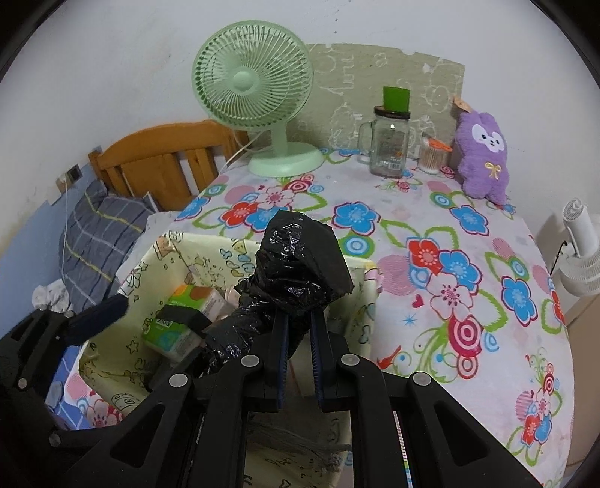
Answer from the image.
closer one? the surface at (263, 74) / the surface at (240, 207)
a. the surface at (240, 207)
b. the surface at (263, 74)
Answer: b
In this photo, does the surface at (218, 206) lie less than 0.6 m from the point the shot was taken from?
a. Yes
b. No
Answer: a
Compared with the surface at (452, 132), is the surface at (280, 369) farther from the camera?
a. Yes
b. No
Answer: b
